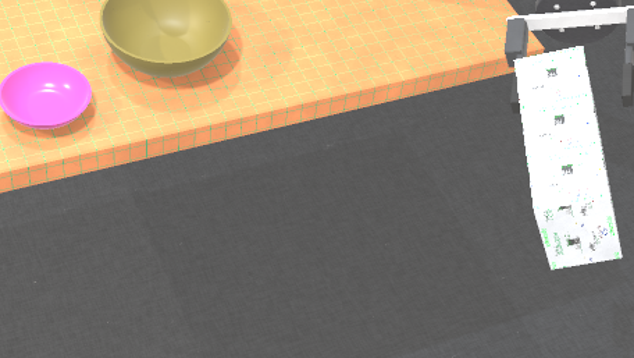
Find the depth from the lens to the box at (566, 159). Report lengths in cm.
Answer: 101 centimetres.
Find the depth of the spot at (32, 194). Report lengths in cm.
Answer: 211 centimetres.
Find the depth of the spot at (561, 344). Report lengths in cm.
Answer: 201 centimetres.
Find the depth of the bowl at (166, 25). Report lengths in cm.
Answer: 124 centimetres.
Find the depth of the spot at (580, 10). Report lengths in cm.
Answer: 115 centimetres.
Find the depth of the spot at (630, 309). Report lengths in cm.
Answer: 207 centimetres.
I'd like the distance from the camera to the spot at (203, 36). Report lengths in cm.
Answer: 123 centimetres.
